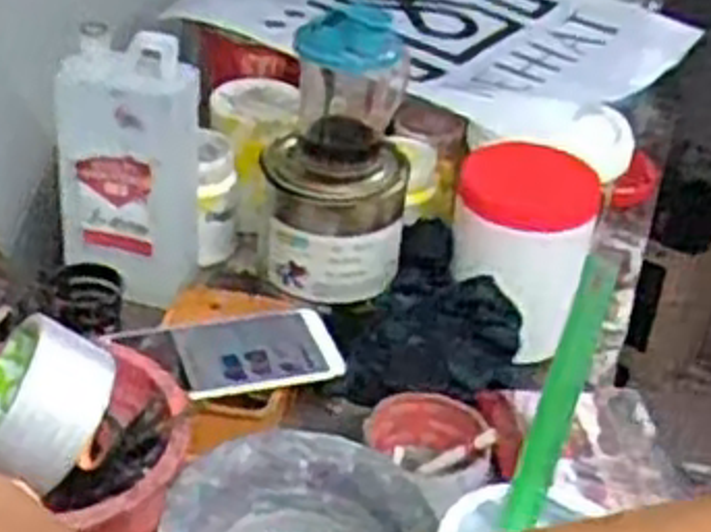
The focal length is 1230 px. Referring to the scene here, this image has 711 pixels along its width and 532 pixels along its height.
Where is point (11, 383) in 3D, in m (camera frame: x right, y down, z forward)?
(-0.199, 0.068, 0.702)

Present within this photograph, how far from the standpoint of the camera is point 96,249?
970 millimetres

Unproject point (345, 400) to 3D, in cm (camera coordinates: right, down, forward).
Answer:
(-0.8, 9.7, 89.6)

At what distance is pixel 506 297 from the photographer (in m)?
0.918

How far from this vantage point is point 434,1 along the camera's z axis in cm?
114.8

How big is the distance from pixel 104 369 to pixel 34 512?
293mm

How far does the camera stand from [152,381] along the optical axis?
0.705 m

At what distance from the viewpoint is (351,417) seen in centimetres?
89.5

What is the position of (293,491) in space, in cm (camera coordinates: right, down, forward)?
(-3.9, 14.1, 77.0)

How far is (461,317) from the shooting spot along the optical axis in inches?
35.82

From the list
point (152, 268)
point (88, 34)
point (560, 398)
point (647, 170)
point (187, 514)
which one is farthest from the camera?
point (647, 170)

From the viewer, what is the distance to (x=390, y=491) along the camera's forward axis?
753 millimetres

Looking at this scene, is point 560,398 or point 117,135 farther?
point 117,135

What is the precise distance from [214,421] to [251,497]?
6.0cm

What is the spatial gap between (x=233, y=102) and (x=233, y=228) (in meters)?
0.108

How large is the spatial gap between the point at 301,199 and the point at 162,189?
4.38 inches

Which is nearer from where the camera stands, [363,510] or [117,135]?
[363,510]

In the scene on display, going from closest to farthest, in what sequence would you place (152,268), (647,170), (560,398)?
(560,398)
(152,268)
(647,170)

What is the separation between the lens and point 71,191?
942 millimetres

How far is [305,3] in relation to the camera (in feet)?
3.736

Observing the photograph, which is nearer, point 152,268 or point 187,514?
point 187,514

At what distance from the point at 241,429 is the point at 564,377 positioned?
0.264 metres

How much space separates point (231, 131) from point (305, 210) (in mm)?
180
